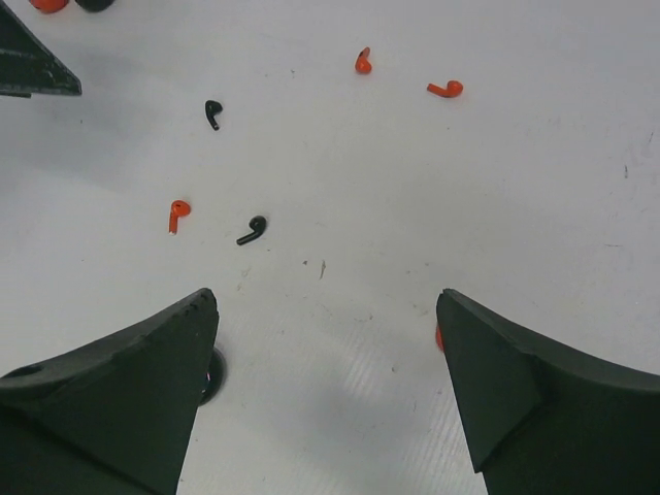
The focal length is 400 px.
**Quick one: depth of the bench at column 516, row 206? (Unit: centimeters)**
Depth: 33.3 centimeters.

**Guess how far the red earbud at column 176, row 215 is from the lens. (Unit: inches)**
I'd estimate 14.6 inches.

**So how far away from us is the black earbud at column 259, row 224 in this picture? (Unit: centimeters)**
That's 35.2 centimeters.

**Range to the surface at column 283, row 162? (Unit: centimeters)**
Approximately 37.9 centimeters.

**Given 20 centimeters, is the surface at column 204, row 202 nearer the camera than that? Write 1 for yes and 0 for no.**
0

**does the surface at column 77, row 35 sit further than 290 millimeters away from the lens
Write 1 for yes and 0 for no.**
1

